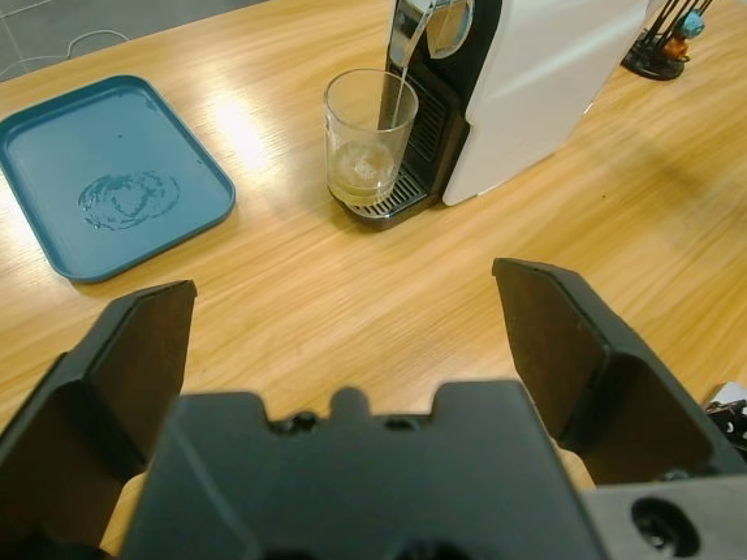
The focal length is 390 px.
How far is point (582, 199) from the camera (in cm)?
41.2
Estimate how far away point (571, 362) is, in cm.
8.3
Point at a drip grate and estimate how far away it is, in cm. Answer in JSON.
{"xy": [398, 201], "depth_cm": 36.4}
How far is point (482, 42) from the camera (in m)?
0.246
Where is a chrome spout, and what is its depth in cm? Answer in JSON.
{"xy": [415, 25], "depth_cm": 24.6}
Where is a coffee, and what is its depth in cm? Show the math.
Pixel: (363, 182)
Endpoints: (328, 173), (394, 173)
Span in pixels = 394 − 328 = 66 px
Real span ≈ 5.8 cm
Depth = focal length × real span / span in pixels = 390 × 5.8 / 66 = 34.3 cm
